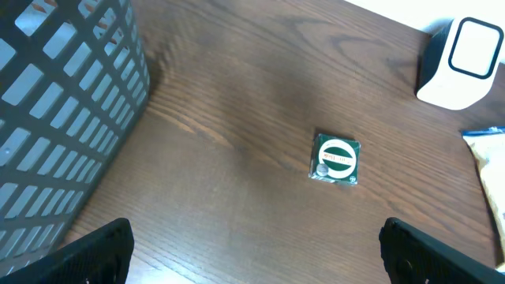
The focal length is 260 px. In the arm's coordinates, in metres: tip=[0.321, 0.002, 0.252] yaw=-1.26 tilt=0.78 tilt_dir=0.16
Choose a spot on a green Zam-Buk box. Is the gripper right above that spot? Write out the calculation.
Green Zam-Buk box: at (335, 151)
Where the gripper would land: (224, 227)
Gap right in the image: about 0.152 m
Gap up in the image: about 0.104 m
Image right, in the arm's axes = (cos(yaw), sin(yaw)) = (cos(-1.26), sin(-1.26)) = (0.306, -0.952)
Image up, in the arm's axes = (-sin(yaw), cos(yaw)) = (0.952, 0.306)
Move = gap right * image right + gap up * image up = 0.152 * (0.306, -0.952) + 0.104 * (0.952, 0.306) = (0.146, -0.113) m
New position = tip + move = (0.321, 0.002) + (0.146, -0.113) = (0.467, -0.111) m
Length of the move = sqrt(0.146^2 + (-0.113)^2) = 0.185 m
Lined up (within 0.02 m)? 0.185 >= 0.02, so no
